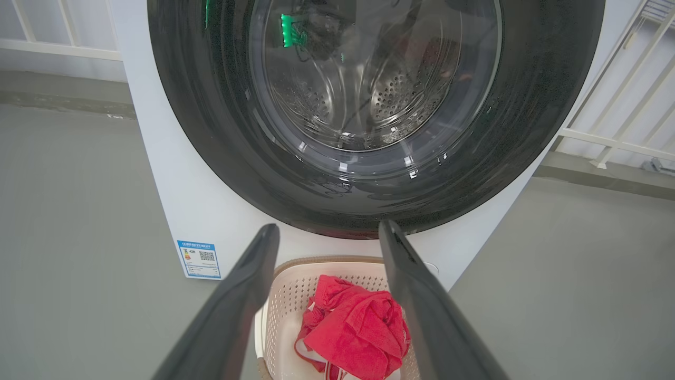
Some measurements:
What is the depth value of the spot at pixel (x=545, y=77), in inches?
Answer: In camera coordinates, the spot at pixel (x=545, y=77) has a depth of 10.5 in.
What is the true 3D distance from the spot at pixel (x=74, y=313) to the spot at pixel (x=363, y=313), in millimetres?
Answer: The distance separating the spot at pixel (x=74, y=313) and the spot at pixel (x=363, y=313) is roughly 491 mm.
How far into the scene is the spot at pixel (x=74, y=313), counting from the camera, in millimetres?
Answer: Seen from the camera, the spot at pixel (x=74, y=313) lies at a depth of 413 mm.
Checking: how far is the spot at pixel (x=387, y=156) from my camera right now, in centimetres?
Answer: In this image, the depth of the spot at pixel (x=387, y=156) is roughly 37.1 cm.
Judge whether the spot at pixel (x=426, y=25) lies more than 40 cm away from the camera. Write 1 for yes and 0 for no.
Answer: 0
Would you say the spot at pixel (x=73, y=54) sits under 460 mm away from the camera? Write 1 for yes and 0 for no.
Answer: 0
